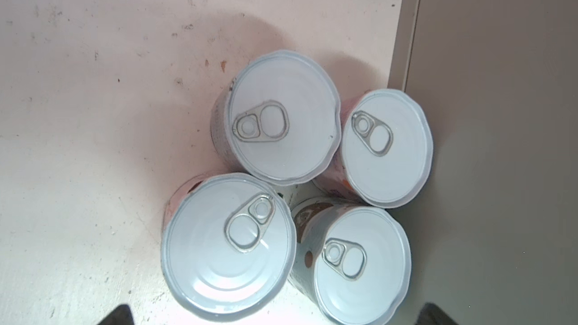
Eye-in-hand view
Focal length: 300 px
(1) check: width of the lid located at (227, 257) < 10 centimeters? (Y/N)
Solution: Y.
